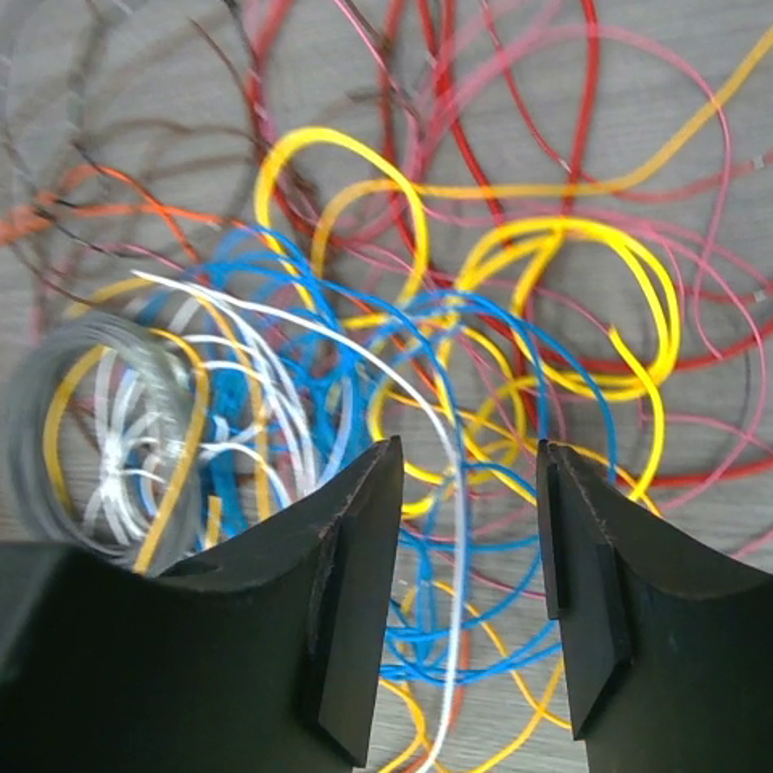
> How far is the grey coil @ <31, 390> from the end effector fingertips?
approx. 23.7 centimeters
